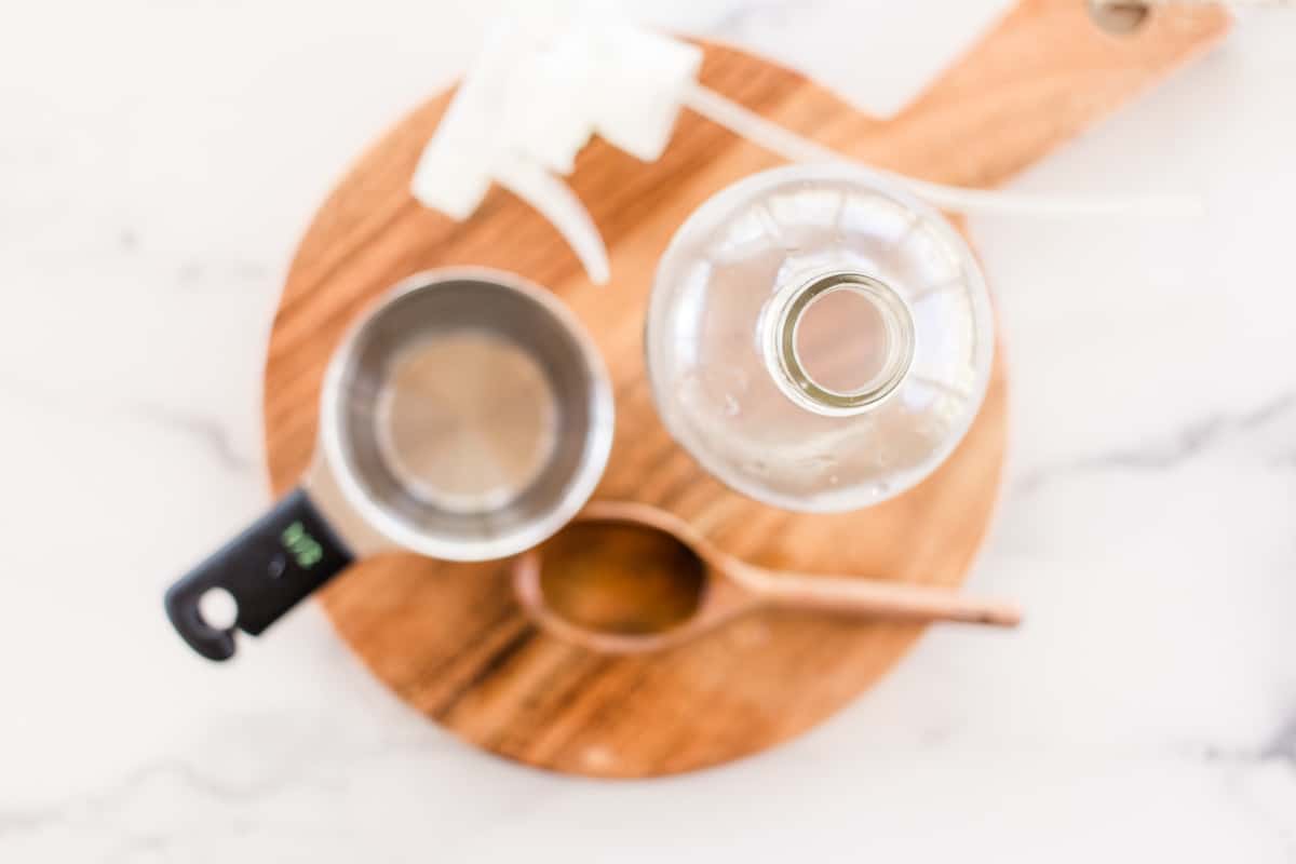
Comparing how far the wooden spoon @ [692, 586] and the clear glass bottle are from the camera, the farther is the wooden spoon.
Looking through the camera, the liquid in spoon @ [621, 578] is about 18 in away.
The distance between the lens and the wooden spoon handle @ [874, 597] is 17 in.
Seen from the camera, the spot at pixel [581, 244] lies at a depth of 17 in.
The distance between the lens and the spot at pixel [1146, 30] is 18 in.
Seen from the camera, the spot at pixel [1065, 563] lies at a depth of 19 in.
